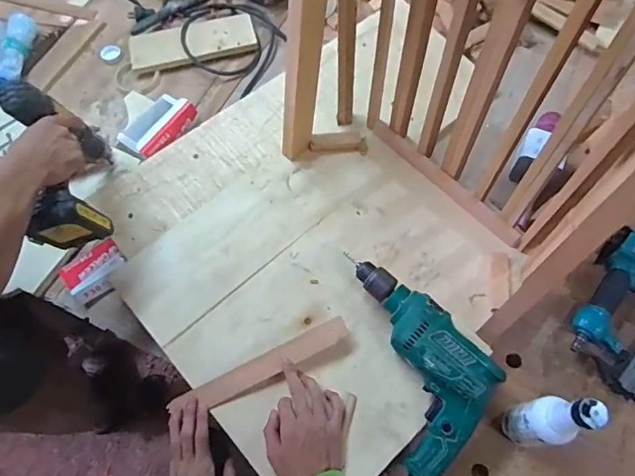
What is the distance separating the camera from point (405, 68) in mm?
677

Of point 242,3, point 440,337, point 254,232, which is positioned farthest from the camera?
point 242,3

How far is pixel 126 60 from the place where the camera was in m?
0.969

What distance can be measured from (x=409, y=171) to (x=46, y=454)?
1329mm

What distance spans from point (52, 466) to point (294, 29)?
139.7cm

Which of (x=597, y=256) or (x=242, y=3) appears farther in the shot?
(x=242, y=3)

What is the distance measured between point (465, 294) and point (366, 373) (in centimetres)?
19.1

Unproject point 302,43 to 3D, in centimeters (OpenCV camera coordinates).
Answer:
(-2.0, -25.8, 62.4)

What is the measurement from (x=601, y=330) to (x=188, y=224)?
65.9 cm

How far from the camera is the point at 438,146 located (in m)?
0.806

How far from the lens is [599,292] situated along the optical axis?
0.721 metres

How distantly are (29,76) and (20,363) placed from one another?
1.899 ft

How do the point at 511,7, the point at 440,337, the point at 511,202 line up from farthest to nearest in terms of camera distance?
the point at 511,202 > the point at 440,337 > the point at 511,7

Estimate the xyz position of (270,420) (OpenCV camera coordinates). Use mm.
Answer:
(-62, 243, 616)

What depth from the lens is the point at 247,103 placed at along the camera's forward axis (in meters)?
0.868

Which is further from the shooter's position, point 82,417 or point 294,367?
point 82,417

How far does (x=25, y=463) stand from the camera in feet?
4.407

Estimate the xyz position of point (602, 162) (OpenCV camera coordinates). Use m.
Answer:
(0.311, -0.082, 0.503)

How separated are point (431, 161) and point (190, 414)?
0.532m

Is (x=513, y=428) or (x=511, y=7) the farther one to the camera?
(x=513, y=428)

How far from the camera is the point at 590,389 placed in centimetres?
66.7

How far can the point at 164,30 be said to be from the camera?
0.983m

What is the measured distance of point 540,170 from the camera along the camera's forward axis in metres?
0.594
